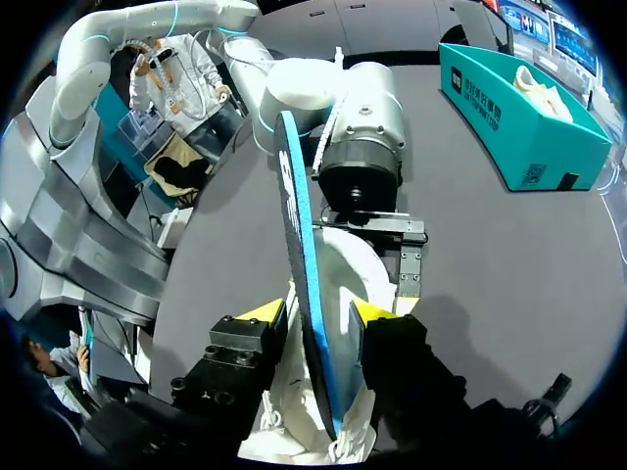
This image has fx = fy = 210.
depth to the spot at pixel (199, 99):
98 centimeters
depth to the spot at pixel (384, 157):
15 centimeters
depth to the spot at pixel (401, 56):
160 centimeters
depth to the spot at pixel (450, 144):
29 centimeters
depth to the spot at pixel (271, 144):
32 centimeters
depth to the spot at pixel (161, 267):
59 centimeters
